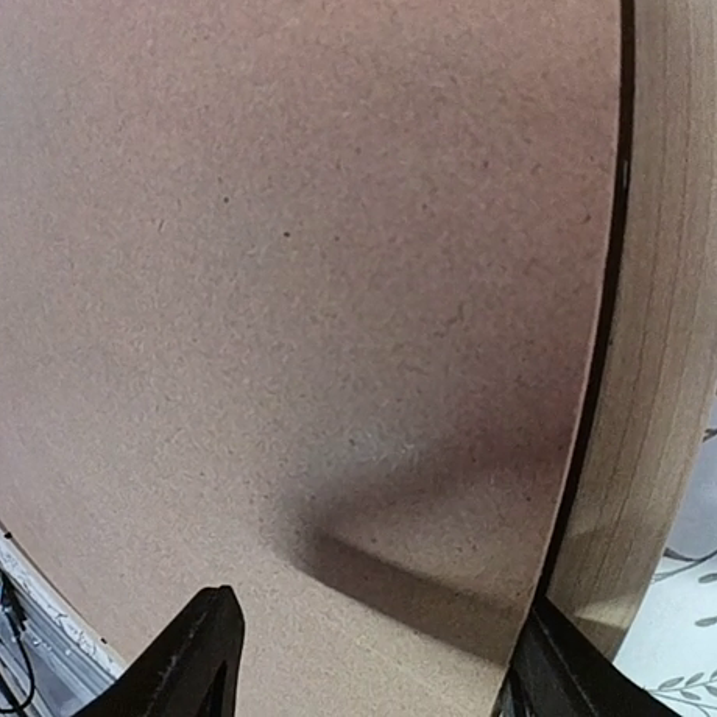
Still short of the brown backing board at pixel (264, 233) after the jaws advance 4 in straight ahead?
a) Yes
b) No
b) No
The brown backing board at pixel (264, 233) sits on which side of the fingers, left or right?
a) right
b) left
b) left
The brown backing board at pixel (264, 233) - up or down from the gripper axis in the wrist image?
a) down
b) up
b) up
